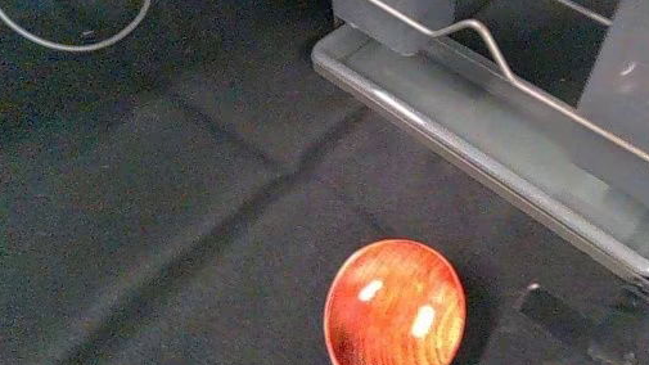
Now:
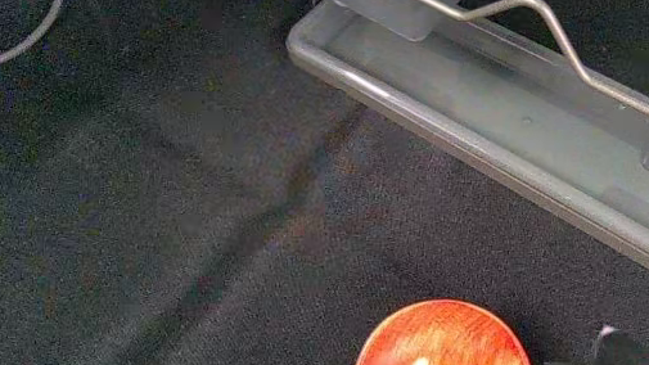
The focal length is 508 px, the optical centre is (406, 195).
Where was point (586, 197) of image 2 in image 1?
[527, 184]
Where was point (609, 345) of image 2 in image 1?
[534, 297]
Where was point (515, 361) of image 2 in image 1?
[454, 291]
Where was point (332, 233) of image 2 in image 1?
[329, 196]
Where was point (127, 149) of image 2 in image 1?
[181, 123]
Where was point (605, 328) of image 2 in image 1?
[533, 284]
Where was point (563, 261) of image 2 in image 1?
[506, 233]
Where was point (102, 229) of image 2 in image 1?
[155, 178]
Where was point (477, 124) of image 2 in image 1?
[452, 126]
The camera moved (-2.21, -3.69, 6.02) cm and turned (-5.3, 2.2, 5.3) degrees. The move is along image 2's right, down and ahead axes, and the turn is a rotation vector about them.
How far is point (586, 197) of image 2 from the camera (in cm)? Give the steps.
Match in image 1: (527, 184)
Lens distortion: small
Without the rotation = (527, 184) rotated by (5.3, -2.2, -5.3) degrees = (504, 127)
Disparity in x = 504 - 586 = -82 px
Pixels from centre = 504 - 406 = 98 px
Depth = (focal length × move right - pixels from centre × move ahead) / disparity = (508 × (-2.21) - 98 × 6.02) / (-82) = (-1122.68 - 589.96) / (-82) = -1712.64 / (-82) = 20.9 cm
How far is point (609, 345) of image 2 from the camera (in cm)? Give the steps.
Match in image 1: (534, 297)
Lens distortion: small
Without the rotation = (534, 297) rotated by (5.3, -2.2, -5.3) degrees = (518, 237)
Disparity in y = 237 - 345 = -108 px
Pixels from centre = 237 - 195 = 42 px
Depth = (focal length × move down - pixels from centre × move ahead) / disparity = (508 × (-3.69) - 42 × 6.02) / (-108) = (-1874.52 - 252.84) / (-108) = -2127.36 / (-108) = 19.7 cm
